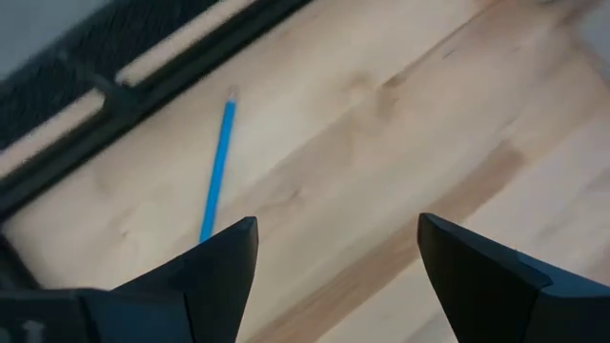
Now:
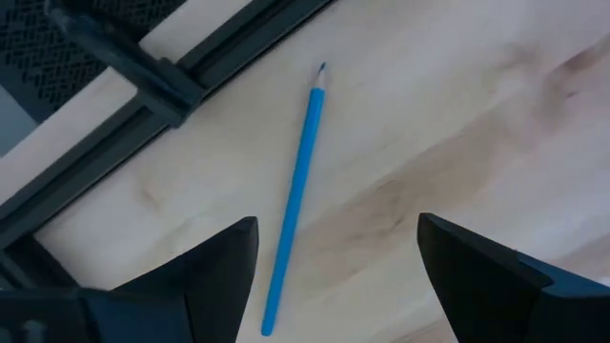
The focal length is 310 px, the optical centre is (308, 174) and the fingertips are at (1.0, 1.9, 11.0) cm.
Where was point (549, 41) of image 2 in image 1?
[378, 66]
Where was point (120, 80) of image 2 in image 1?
[96, 97]
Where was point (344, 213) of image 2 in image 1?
[253, 190]
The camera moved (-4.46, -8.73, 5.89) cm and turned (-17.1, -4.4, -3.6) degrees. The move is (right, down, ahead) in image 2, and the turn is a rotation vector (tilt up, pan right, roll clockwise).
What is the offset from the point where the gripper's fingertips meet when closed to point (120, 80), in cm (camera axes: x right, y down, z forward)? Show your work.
Match in image 1: (96, 97)
Lens distortion: small
Without the rotation = (96, 97) rotated by (17.1, 4.4, 3.6) degrees = (112, -20)
Parallax in y = -20 - 80 = -100 px
Pixels from centre = -20 - 174 = -194 px
Depth = (focal length * move down - pixels from centre * move ahead) / parallax = (310 * (-8.73) - (-194) * 5.89) / (-100) = (-2706.3 - (-1142.66)) / (-100) = -1563.64 / (-100) = 15.6 cm
Right of the camera = (x - centre x) * depth / focal length = (120 - 308) * 15.6 / 310 = -9.5 cm
Down from the camera = (y - centre y) * depth / focal length = (80 - 174) * 15.6 / 310 = -4.7 cm
From the fingertips = (right, down, depth) - fingertips = (-9.5, -4.7, 15.6) - (1.0, 1.9, 11.0) = (-10.5, -6.6, 4.6) cm
Would closing now pinch that exact spot? no
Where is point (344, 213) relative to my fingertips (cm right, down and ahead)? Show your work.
Match in image 1: (253, 190)
Lens distortion: small
Without the rotation = (253, 190) rotated by (17.1, 4.4, 3.6) degrees = (278, 93)
Parallax in y = 93 - 213 = -120 px
Pixels from centre = 93 - 174 = -81 px
Depth = (focal length * move down - pixels from centre * move ahead) / parallax = (310 * (-8.73) - (-81) * 5.89) / (-120) = (-2706.3 - (-477.09)) / (-120) = -2229.21 / (-120) = 18.6 cm
Right of the camera = (x - centre x) * depth / focal length = (344 - 308) * 18.6 / 310 = 2.2 cm
Down from the camera = (y - centre y) * depth / focal length = (213 - 174) * 18.6 / 310 = 2.3 cm
From the fingertips = (right, down, depth) - fingertips = (2.2, 2.3, 18.6) - (1.0, 1.9, 11.0) = (1.2, 0.4, 7.6) cm
Would closing now pinch that exact spot? no
